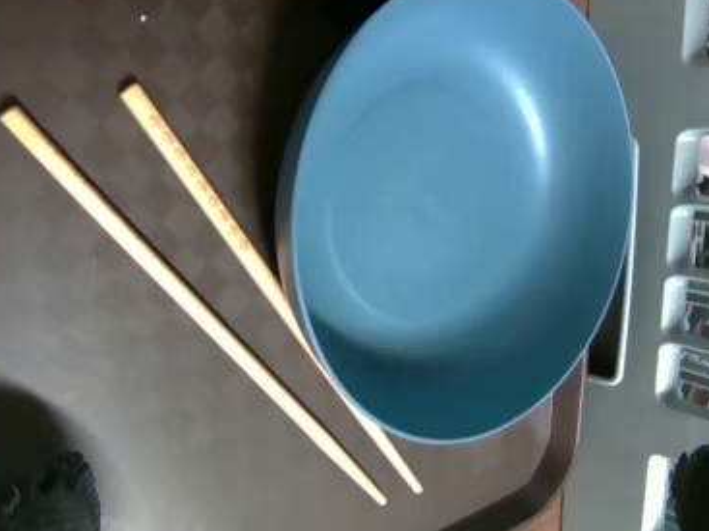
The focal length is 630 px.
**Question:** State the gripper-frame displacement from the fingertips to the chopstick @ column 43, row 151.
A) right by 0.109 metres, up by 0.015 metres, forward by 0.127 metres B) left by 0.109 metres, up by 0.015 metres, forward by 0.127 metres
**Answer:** B)

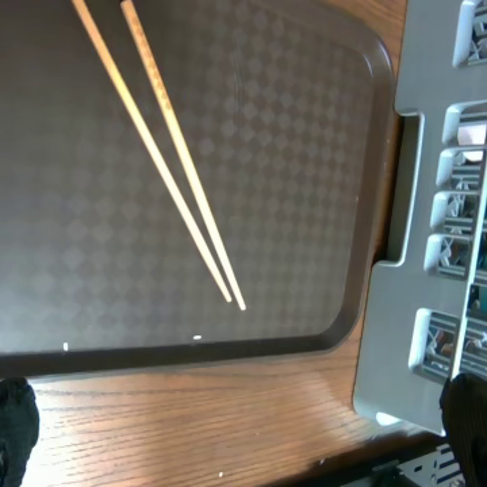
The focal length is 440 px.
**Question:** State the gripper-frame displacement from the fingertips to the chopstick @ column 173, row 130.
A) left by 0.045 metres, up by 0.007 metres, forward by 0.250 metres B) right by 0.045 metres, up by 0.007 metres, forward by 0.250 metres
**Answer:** A)

